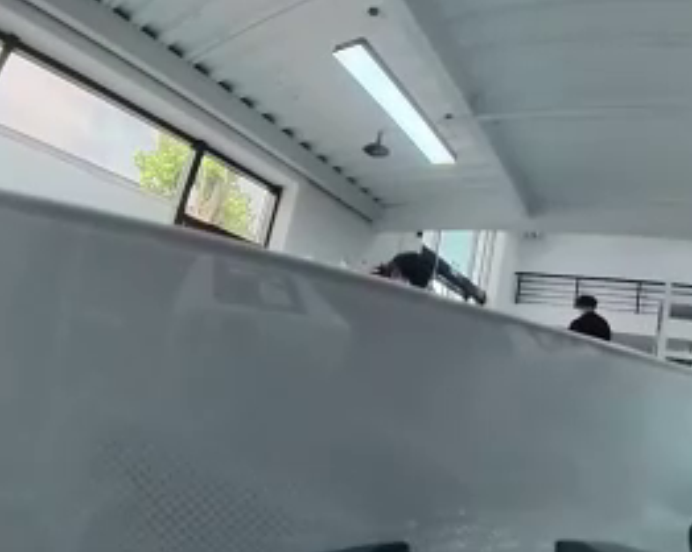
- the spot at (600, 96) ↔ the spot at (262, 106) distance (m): 2.54
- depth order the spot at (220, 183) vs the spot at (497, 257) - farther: spot at (497, 257)
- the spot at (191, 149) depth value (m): 3.44
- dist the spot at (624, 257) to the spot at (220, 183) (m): 4.67
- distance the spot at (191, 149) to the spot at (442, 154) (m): 2.05
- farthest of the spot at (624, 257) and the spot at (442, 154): spot at (624, 257)
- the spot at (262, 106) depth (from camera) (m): 3.38
